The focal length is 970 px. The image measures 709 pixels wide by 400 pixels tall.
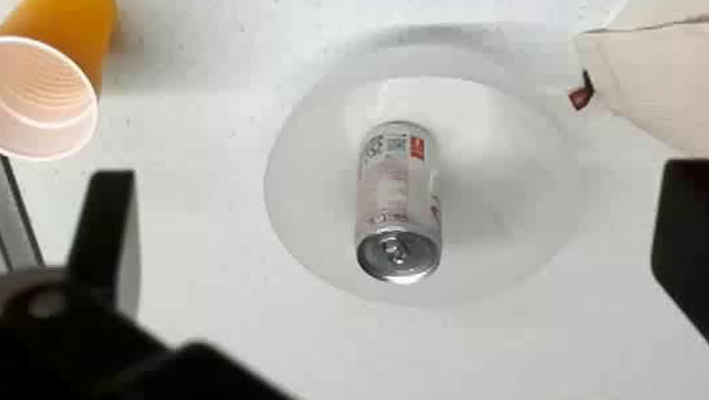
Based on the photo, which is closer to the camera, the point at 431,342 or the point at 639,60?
the point at 639,60

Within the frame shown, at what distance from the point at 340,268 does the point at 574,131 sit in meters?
0.19

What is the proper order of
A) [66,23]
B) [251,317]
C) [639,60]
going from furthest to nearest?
[251,317]
[639,60]
[66,23]

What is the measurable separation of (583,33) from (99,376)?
1.936 feet

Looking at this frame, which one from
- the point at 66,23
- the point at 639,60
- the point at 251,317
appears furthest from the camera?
the point at 251,317

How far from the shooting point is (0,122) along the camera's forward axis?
580mm

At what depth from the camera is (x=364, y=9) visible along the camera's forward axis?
64.5cm

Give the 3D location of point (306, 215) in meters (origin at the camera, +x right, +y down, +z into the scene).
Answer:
(-0.036, 0.011, 0.708)

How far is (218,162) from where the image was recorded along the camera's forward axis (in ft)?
2.42

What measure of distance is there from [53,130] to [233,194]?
0.20 meters

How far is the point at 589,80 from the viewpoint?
67.6 centimetres

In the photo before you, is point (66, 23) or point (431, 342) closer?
point (66, 23)

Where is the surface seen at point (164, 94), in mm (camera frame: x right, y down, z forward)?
(-140, -77, 698)

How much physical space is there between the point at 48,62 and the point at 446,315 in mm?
403

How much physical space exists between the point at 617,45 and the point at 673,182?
503 millimetres

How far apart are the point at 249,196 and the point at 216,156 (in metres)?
0.05

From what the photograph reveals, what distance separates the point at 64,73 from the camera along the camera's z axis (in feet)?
1.96

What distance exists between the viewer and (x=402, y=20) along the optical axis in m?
0.65

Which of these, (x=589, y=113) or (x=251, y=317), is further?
(x=251, y=317)

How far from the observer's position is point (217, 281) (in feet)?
2.70

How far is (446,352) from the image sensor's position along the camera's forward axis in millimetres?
865

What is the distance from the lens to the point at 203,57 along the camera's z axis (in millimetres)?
676

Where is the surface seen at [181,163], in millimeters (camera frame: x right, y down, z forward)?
(-134, -28, 742)
